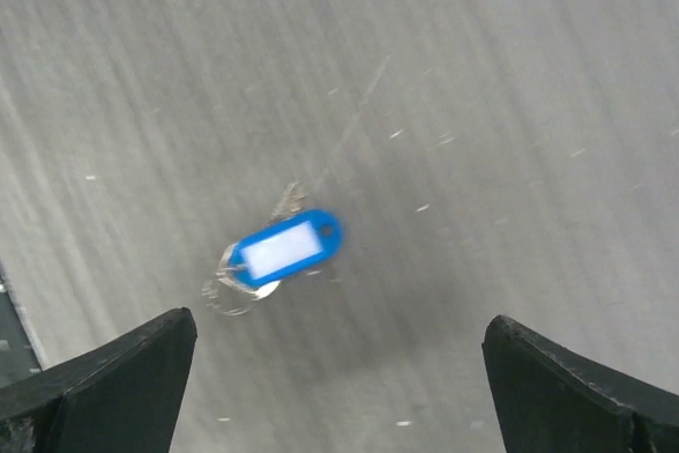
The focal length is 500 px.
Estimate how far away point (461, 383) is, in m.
0.222
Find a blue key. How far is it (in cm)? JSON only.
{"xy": [299, 240], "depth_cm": 20.8}
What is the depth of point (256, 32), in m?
0.213
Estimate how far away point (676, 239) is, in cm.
23.4
